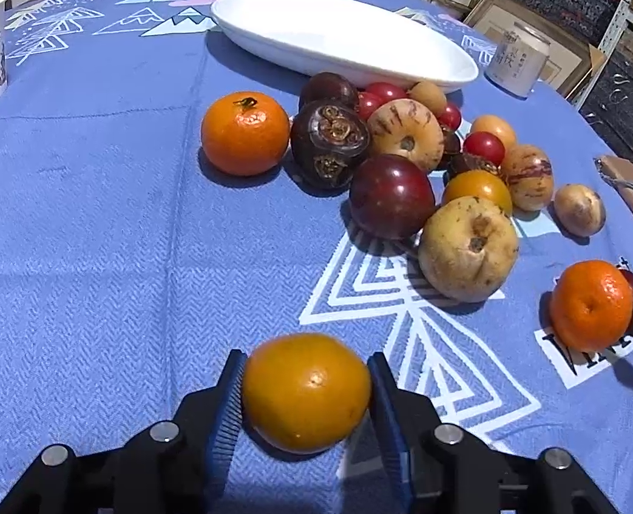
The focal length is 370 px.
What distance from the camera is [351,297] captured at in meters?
0.15

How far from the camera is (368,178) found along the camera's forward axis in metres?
0.16

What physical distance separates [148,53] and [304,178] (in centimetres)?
20.6

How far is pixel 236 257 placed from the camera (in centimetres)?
15.3

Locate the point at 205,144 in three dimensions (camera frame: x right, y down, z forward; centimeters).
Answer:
(-5.3, -5.5, 17.0)

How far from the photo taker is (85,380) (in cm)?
10.5

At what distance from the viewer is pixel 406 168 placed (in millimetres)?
161

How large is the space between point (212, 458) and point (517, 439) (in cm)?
11.9

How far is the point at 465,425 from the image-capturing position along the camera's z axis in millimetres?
123

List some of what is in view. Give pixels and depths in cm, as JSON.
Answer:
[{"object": "pale can", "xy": [518, 61], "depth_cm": 36.0}, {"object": "blue tablecloth", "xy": [9, 249], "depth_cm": 12.7}]

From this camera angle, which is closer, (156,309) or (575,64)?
(156,309)

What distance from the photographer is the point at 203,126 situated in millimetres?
169

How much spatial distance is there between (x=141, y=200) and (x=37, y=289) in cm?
6.4

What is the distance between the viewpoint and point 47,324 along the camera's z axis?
0.11 metres

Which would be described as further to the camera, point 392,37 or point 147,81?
point 392,37

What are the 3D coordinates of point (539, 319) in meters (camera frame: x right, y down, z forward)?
(0.117, 0.032, 0.169)

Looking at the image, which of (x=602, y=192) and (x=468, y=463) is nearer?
(x=468, y=463)

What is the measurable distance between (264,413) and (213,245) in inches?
3.29
